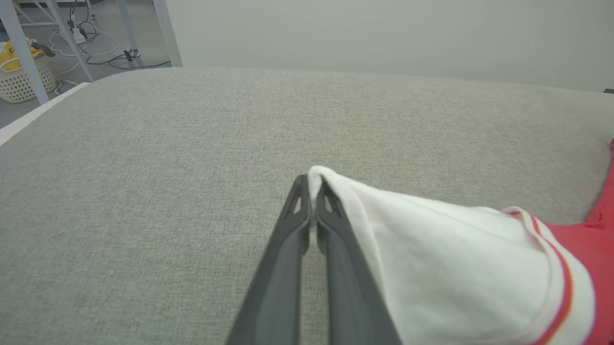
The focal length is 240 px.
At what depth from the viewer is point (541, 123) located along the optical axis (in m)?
0.279

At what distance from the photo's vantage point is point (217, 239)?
0.521 ft

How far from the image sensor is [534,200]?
191 mm

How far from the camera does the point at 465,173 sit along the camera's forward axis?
208 mm

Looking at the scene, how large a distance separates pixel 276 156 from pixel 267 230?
0.071 m

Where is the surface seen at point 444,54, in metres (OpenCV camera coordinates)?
(0.330, -0.284, 0.567)

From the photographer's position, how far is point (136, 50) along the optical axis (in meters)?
1.307

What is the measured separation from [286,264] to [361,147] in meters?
0.175

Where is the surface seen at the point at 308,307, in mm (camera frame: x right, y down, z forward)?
(1, 74, 134)

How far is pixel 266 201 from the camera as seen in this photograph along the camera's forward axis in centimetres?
17.9

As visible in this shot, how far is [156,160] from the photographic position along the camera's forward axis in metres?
0.205

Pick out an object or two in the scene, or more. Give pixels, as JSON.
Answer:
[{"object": "basket", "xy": [15, 80]}, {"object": "white sleeve", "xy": [432, 253]}]

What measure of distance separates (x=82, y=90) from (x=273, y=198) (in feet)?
1.132

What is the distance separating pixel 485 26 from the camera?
0.520 m

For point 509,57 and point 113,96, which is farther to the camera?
point 509,57

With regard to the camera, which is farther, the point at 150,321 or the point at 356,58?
the point at 356,58

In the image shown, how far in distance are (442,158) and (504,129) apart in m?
0.108

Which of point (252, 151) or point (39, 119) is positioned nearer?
point (252, 151)
